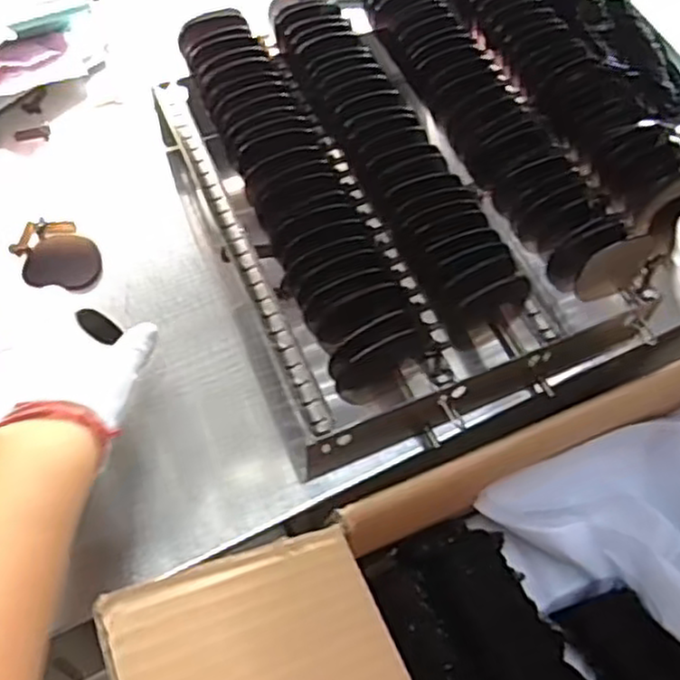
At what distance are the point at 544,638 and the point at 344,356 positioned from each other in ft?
0.868

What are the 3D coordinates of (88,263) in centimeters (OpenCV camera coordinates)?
(-18.1, -5.6, 50.7)

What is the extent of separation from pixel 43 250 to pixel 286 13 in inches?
9.70

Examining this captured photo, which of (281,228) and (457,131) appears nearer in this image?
(281,228)

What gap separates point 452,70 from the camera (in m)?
0.474

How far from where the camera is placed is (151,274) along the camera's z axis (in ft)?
1.661

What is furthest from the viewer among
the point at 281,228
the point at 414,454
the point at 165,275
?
the point at 165,275

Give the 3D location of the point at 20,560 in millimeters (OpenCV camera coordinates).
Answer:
(-125, 85, 285)

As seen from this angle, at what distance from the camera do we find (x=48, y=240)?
516 millimetres

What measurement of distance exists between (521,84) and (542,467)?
1.011 ft

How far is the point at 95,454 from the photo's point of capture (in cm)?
34.0

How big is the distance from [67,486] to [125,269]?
0.735ft

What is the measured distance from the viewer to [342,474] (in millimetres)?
442

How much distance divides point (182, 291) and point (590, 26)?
1.556ft

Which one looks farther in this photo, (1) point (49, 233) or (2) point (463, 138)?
(1) point (49, 233)

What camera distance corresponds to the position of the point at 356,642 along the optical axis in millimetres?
340

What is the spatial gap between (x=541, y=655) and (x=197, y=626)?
0.943ft

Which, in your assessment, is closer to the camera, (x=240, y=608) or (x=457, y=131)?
(x=240, y=608)

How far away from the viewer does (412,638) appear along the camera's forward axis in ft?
1.565

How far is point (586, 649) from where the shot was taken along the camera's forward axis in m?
0.511

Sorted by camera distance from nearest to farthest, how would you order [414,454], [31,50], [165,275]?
[414,454] → [165,275] → [31,50]

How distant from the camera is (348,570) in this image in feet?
1.186

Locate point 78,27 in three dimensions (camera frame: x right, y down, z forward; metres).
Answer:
(-0.242, -0.288, 0.634)
